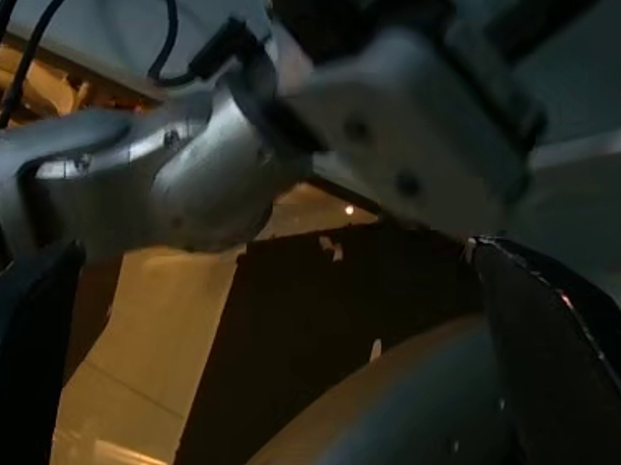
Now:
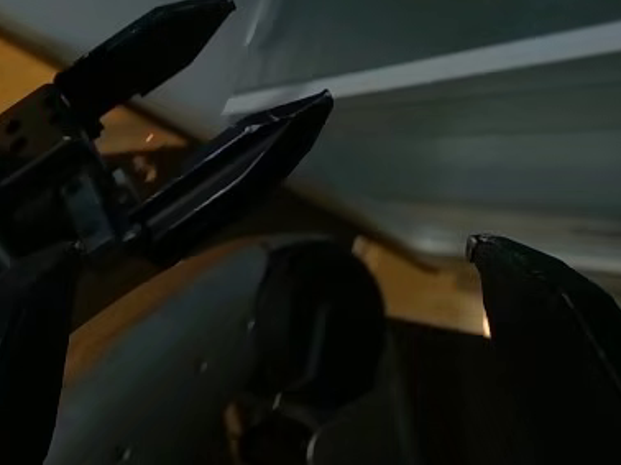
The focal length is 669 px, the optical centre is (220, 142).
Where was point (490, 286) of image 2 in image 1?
on the gripper
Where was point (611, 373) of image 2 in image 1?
on the gripper
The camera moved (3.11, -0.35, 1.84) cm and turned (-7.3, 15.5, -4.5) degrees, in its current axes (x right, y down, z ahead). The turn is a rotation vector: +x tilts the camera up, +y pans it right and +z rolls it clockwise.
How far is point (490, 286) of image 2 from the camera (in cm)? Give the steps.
Same point in image 1: it moves with the camera, so can't triangulate
Estimated depth ≈ 10.4 cm
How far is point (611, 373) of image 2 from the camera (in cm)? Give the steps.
Same point in image 1: it moves with the camera, so can't triangulate
Estimated depth ≈ 7.1 cm
